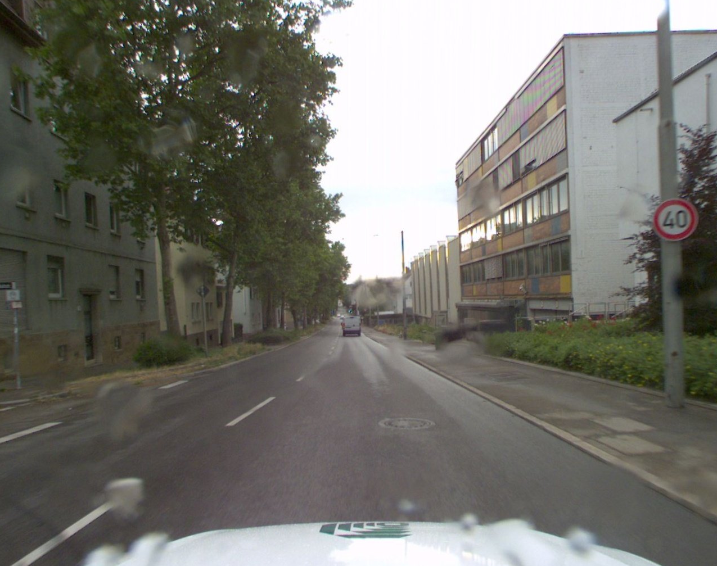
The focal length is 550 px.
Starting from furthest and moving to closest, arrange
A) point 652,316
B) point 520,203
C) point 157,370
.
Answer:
1. point 520,203
2. point 157,370
3. point 652,316

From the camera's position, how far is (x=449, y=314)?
207 feet

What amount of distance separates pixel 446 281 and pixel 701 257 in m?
52.3

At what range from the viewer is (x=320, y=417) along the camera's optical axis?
8.30m

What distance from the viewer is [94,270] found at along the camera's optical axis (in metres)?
23.9

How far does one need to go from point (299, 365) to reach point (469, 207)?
1419 inches

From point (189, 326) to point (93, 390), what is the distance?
26.0 metres

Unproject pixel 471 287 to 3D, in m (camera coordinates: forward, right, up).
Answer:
(52.24, 10.84, -0.47)

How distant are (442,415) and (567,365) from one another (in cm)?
676

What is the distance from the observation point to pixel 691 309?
13.1m

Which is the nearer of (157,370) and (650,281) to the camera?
(650,281)

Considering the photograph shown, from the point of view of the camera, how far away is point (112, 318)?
25.6 metres

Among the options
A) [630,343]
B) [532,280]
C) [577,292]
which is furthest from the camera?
[532,280]

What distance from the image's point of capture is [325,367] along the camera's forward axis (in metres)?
17.6

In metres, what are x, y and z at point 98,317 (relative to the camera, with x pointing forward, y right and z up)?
(24.16, -11.51, -1.53)

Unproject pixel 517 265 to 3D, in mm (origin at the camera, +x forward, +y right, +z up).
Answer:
(38288, 11167, 1204)

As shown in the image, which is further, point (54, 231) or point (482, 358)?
point (54, 231)

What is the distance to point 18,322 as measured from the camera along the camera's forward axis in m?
18.5

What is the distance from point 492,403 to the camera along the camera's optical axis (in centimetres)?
929

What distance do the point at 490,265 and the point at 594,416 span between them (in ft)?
127

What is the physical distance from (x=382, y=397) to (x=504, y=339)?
32.6 feet

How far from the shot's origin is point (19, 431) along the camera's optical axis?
840 centimetres
